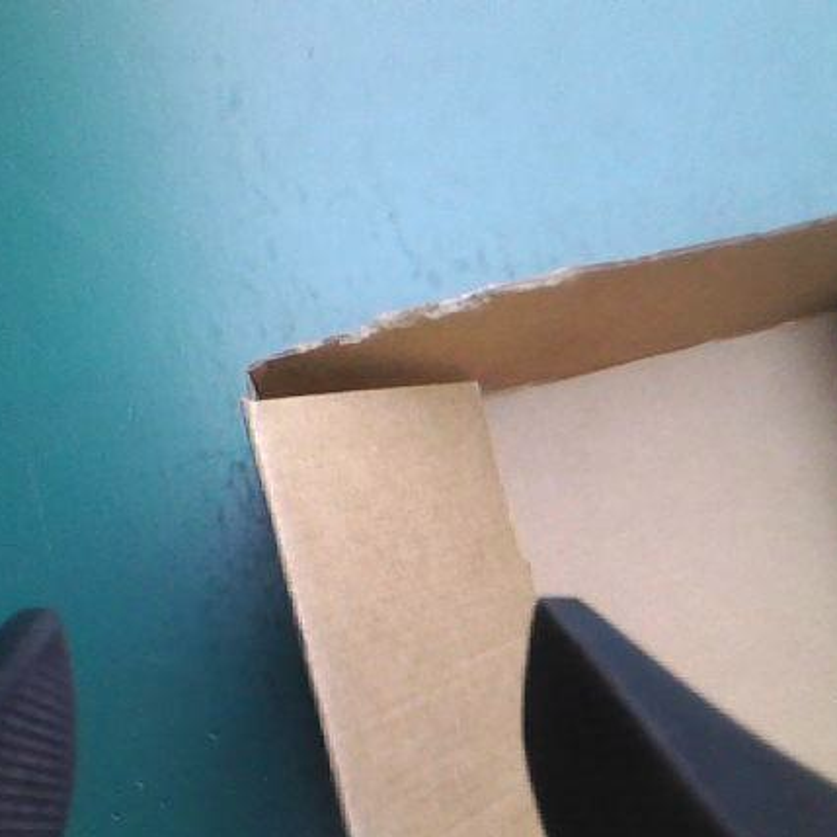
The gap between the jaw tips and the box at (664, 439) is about 25.1 cm.
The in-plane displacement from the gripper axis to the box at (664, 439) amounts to 12.9 cm to the right and 5.3 cm down.
